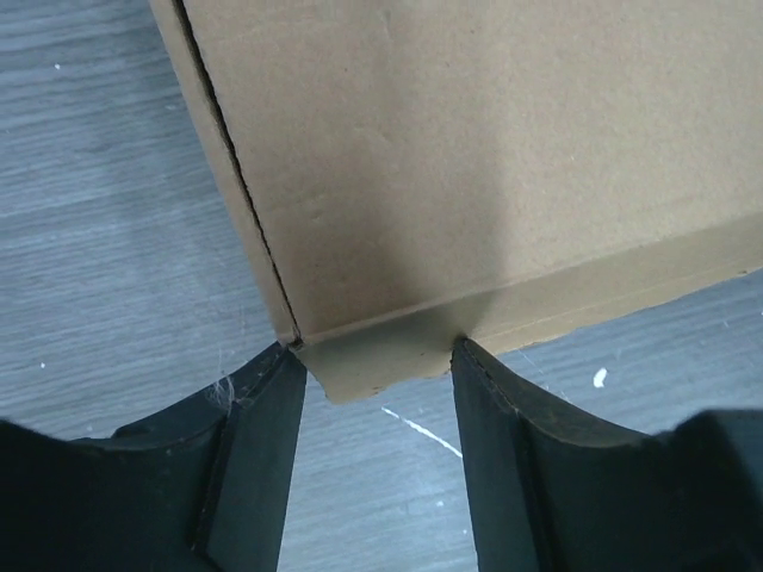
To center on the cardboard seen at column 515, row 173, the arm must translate right.
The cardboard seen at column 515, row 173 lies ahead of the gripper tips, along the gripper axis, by 0.8 in.
